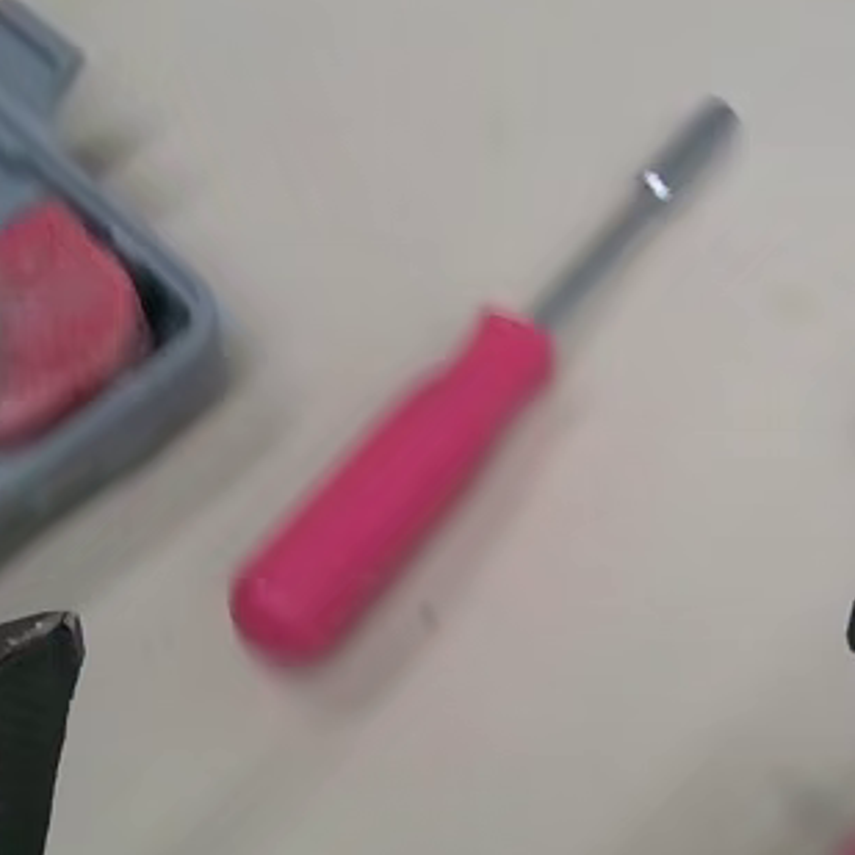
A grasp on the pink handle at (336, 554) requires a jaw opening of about 2.1cm.
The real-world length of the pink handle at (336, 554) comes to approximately 8.6cm.
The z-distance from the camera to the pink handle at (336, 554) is 19.9cm.
